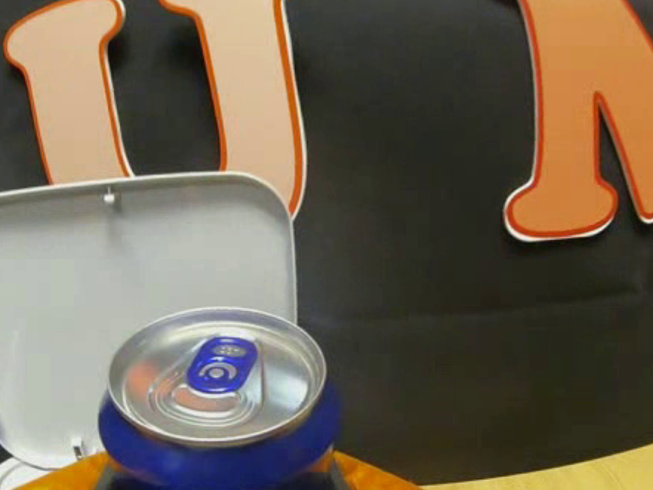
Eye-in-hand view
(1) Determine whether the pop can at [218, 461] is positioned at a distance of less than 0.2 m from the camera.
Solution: Yes.
